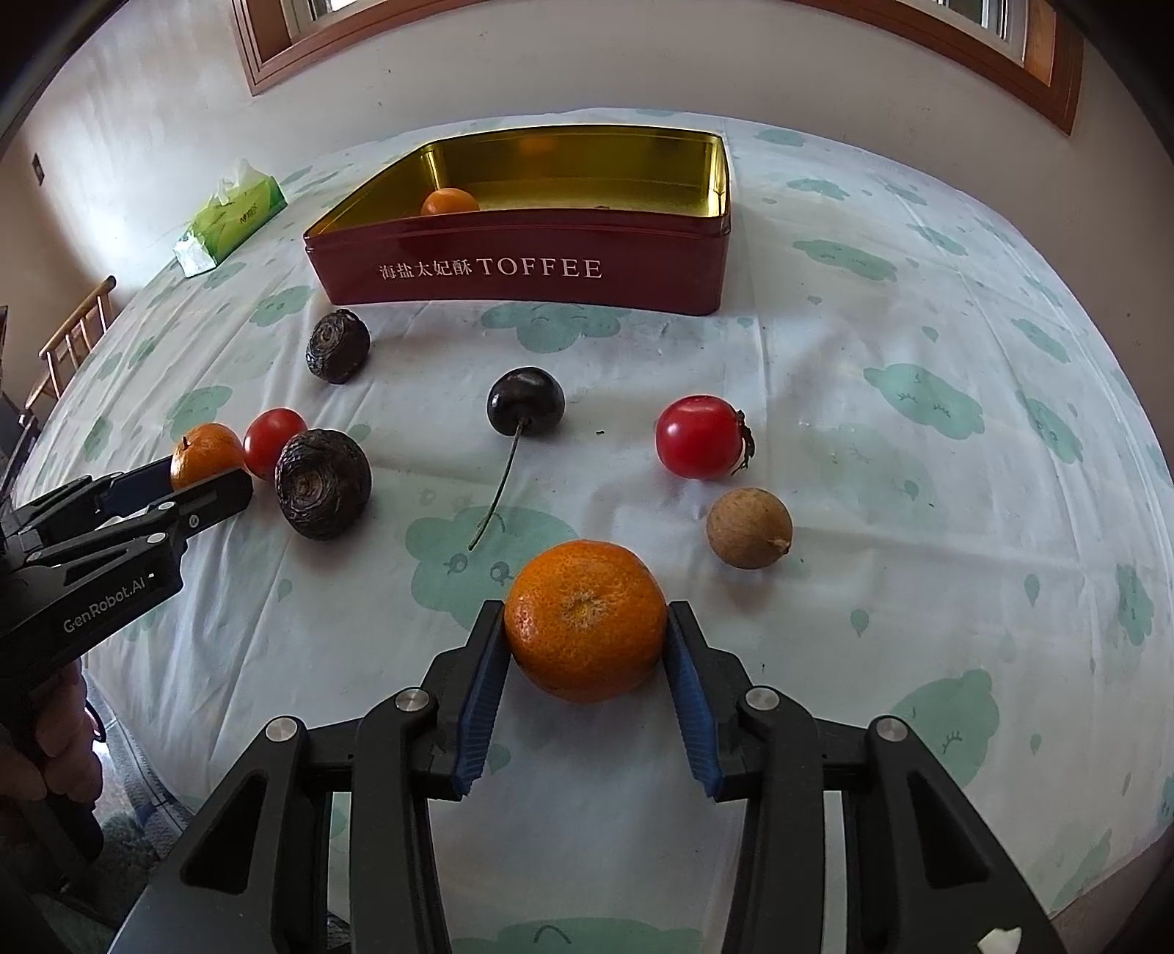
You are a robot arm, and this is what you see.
(1) Cropping slivers off the image's lower edge, which object is lost sooner, the dark cherry near (527, 395) or the mandarin near (585, 607)?
Solution: The mandarin
(2) With y growing downward, would a filter keeping objects whose y is smaller than the y of the dark cherry near (527, 395) keep the mandarin near (585, 607)?
Solution: No
